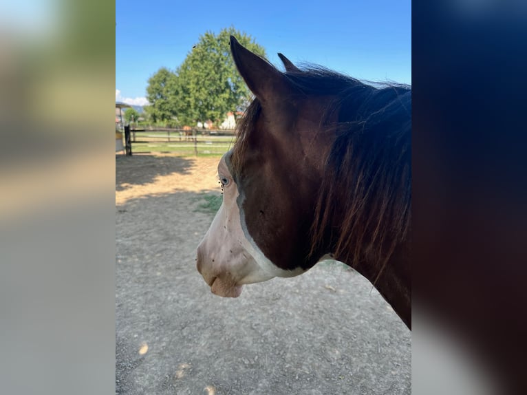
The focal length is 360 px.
Confirm or deny: the brown horse near (314, 181) is wider than 900 mm. Yes or no?
Answer:
No
Camera distance of the brown horse near (314, 181)? No need to be exact. Reply in plain English.
Answer:
Close to 787 mm.
